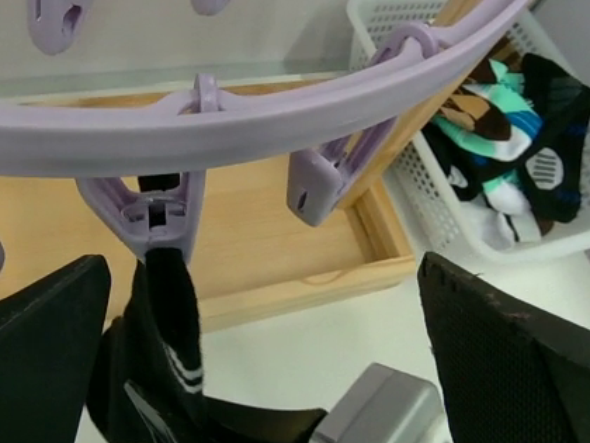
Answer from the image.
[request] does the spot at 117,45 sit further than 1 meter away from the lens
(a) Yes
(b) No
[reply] (b)
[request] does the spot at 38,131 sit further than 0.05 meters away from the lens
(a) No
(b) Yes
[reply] (b)
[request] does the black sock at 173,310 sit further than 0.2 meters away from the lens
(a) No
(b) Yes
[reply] (a)
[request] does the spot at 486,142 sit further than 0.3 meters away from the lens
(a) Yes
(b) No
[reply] (a)
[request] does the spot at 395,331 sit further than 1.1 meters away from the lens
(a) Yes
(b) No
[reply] (b)
